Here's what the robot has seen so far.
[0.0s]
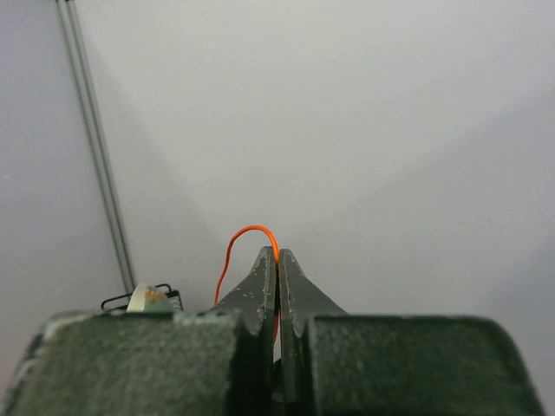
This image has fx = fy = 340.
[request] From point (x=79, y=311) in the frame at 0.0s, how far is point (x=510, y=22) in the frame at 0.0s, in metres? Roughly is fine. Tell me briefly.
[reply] 1.11 m
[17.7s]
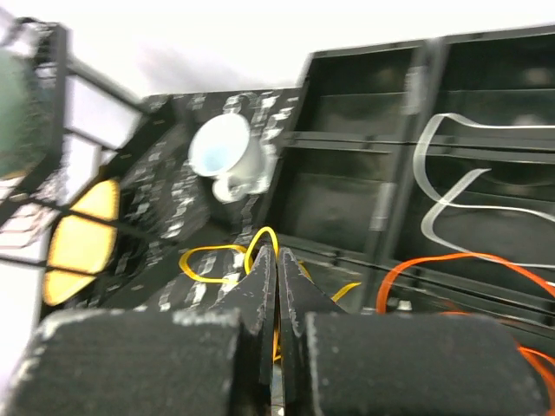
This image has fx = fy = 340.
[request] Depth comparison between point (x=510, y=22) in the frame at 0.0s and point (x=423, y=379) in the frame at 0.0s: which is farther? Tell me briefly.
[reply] Farther: point (x=510, y=22) in the frame at 0.0s
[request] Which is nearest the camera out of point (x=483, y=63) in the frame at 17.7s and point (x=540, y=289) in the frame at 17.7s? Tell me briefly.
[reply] Point (x=540, y=289) in the frame at 17.7s is closer to the camera.
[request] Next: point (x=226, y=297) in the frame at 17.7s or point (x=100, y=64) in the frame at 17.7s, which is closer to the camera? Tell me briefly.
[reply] Point (x=226, y=297) in the frame at 17.7s, by the look of it.
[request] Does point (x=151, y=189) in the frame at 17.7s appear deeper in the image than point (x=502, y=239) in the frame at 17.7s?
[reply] yes
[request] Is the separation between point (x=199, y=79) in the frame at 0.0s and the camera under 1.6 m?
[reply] yes
